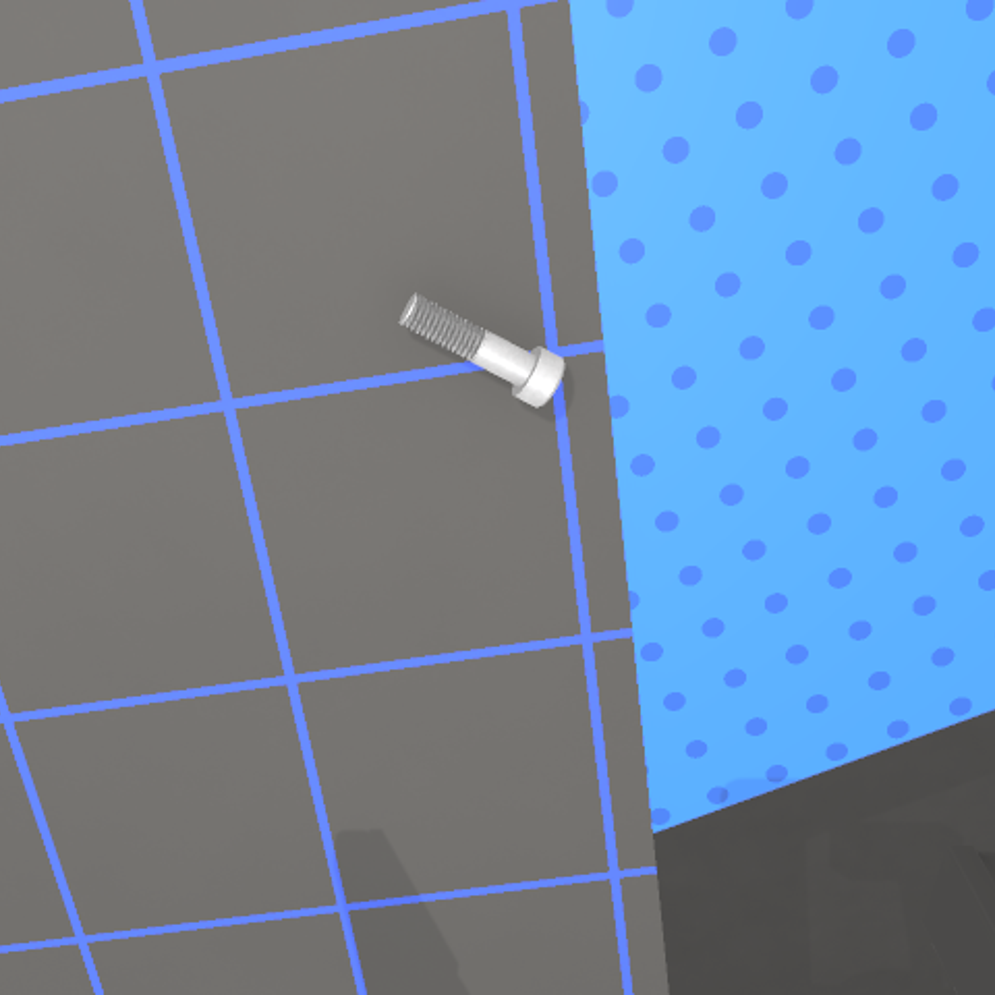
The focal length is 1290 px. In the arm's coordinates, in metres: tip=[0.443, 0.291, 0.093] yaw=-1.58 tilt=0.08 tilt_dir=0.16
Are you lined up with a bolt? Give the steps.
Bolt: at (488, 351)
Spot straight below the gripper: (371, 381)
Offset right in the image: about 0.019 m
Offset up in the image: about 0.008 m
Image right, in the arm's axes = (cos(yaw), sin(yaw)) = (cos(-1.58), sin(-1.58)) = (-0.009, -1.000)
Image up, in the arm's axes = (-sin(yaw), cos(yaw)) = (1.000, -0.009)
Move = offset right * image right + offset up * image up = 0.019 * (-0.009, -1.000) + 0.008 * (1.000, -0.009) = (0.008, -0.019) m
Goal = tip + move = (0.443, 0.291) + (0.008, -0.019) = (0.451, 0.272) m
Length of the move = sqrt(0.008^2 + (-0.019)^2) = 0.021 m
Lined up (within 0.02 m)? 0.021 >= 0.02, so no
